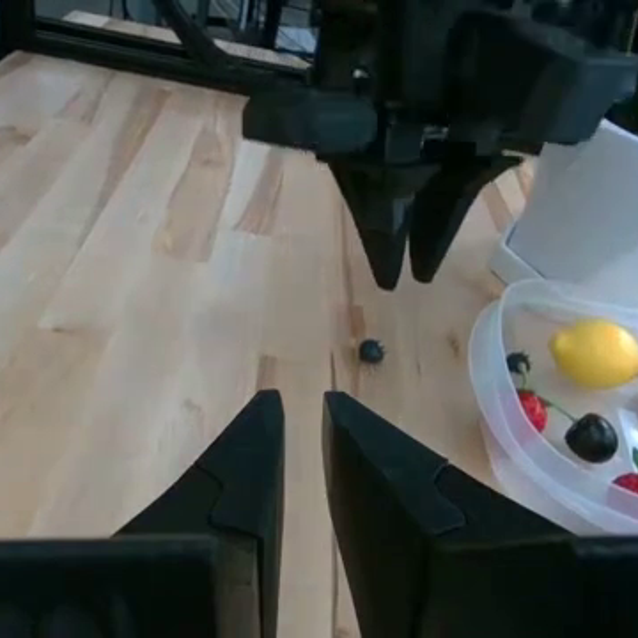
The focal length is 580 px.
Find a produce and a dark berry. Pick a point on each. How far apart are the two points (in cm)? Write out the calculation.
Produce: pixel (596, 351), depth ≈ 35.3 cm
Dark berry: pixel (592, 436), depth ≈ 31.2 cm
Gap in the image plane ≈ 5.1 cm
Depth gap = 35.3 − 31.2 = 4.1 cm
Total distance = √(gap in the image plane² + depth gap²) = √(5.1² + 4.1²) = 6.5 cm
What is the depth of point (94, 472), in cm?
27.0
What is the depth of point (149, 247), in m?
0.409
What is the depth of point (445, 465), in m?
0.077
